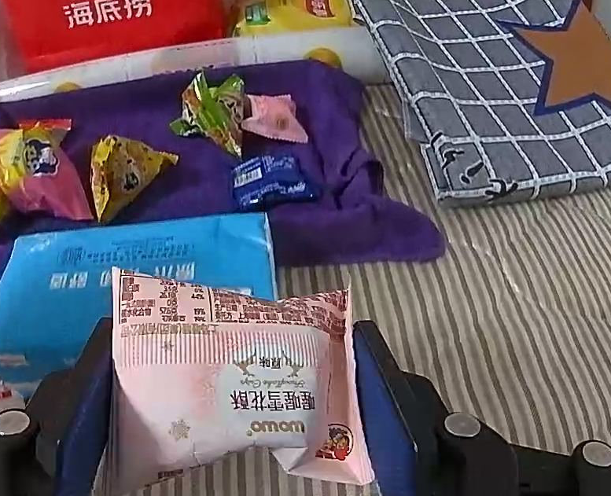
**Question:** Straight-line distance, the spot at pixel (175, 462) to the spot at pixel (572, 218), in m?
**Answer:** 0.343 m or so.

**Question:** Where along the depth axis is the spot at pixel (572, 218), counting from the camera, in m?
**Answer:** It's about 0.336 m away.

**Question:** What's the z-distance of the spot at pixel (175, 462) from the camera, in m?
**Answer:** About 0.094 m from the camera.

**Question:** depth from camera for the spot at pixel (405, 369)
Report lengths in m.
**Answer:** The camera is 0.263 m from the spot at pixel (405, 369).

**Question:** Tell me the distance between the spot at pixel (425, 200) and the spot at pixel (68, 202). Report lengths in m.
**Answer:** The distance is about 0.263 m.

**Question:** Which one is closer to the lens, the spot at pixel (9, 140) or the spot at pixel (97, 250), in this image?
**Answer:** The closer one is the spot at pixel (97, 250).

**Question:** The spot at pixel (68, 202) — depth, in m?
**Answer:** Roughly 0.322 m from the viewpoint.

